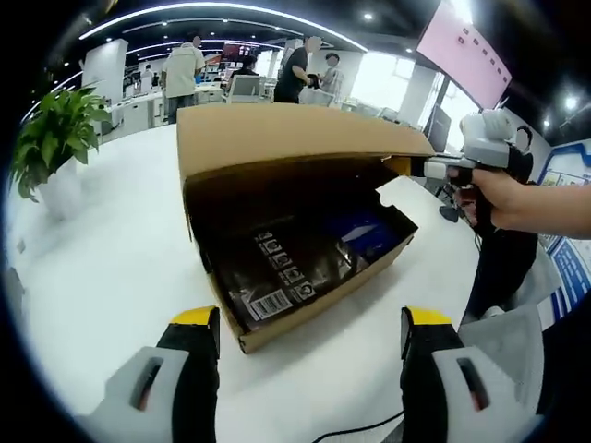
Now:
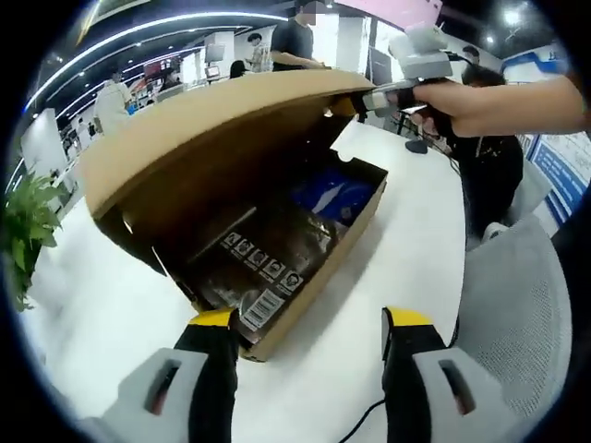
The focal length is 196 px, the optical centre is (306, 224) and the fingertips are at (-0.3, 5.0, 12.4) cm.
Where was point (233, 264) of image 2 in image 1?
[257, 256]
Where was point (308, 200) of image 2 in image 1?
[341, 228]
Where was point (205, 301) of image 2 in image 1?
[220, 277]
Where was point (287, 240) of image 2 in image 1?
[314, 254]
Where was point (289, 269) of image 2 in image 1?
[306, 280]
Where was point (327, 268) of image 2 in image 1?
[339, 291]
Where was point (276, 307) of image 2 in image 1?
[283, 308]
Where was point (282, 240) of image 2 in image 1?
[311, 253]
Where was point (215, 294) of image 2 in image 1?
[231, 275]
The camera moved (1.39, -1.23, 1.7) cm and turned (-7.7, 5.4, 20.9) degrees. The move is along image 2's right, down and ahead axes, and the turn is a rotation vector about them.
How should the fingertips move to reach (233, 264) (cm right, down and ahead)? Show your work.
Match in image 1: (257, 256)
Lens distortion: too large to triangulate
Estimated depth ≈ 18.2 cm
Right of the camera ≈ -7.3 cm
Down from the camera ≈ 4.0 cm
From the fingertips = (right, down, depth) - fingertips = (-7.3, 4.0, 18.2) - (-0.3, 5.0, 12.4) = (-7.0, -1.0, 5.8) cm
Would closing now pinch that exact spot? no
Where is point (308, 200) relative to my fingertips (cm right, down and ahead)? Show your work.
Match in image 1: (341, 228)
Lens distortion: small
With the camera's turn undone = (341, 228) rotated by (7.7, -5.4, -20.9) degrees = (317, 193)
Shift in x = 317 - 308 = 9 px, too small to triangulate
Estimated depth ≈ 26.8 cm
Right of the camera = (x - centre x) * depth / focal length = (308 - 306) * 26.8 / 196 = 0.3 cm
Down from the camera = (y - centre y) * depth / focal length = (200 - 224) * 26.8 / 196 = -3.3 cm
From the fingertips = (right, down, depth) - fingertips = (0.3, -3.3, 26.8) - (-0.3, 5.0, 12.4) = (0.6, -8.3, 14.4) cm
Would closing now pinch that exact spot? no
